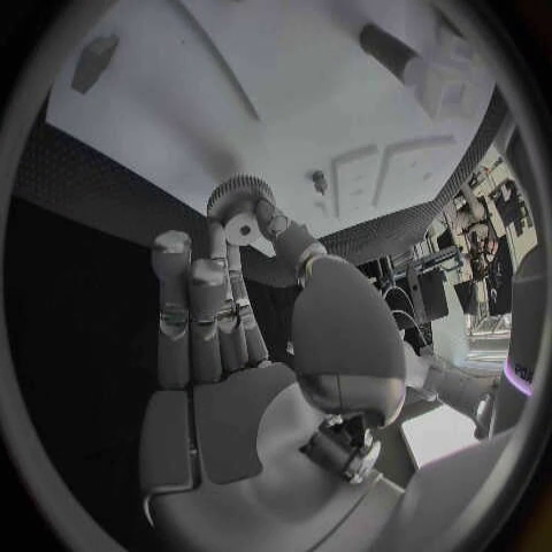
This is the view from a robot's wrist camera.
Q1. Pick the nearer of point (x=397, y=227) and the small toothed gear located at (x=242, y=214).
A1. The small toothed gear located at (x=242, y=214) is closer.

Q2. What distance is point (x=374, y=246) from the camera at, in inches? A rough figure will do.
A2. Estimated at 17 in.

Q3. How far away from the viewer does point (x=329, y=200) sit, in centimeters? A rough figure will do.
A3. It's roughly 20 cm from the lens.

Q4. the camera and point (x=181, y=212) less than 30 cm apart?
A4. Yes

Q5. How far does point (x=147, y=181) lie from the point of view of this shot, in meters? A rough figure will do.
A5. It's 0.11 m away.

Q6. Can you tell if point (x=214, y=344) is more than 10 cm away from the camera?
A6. No

